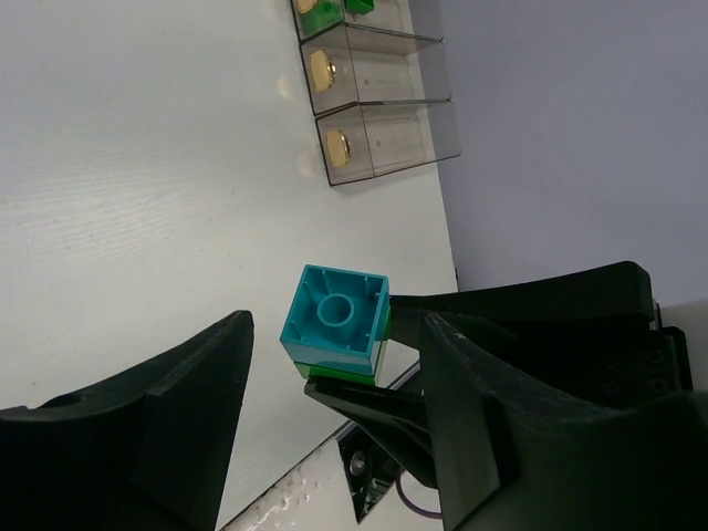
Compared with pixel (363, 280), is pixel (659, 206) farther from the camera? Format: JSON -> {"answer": true}
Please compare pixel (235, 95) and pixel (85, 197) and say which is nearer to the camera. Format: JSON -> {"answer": "pixel (85, 197)"}
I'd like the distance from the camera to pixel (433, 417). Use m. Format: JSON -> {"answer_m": 0.125}
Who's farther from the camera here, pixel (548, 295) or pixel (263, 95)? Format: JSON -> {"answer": "pixel (263, 95)"}
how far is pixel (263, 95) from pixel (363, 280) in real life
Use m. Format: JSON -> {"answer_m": 0.341}
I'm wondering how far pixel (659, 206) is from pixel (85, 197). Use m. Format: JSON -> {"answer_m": 0.653}
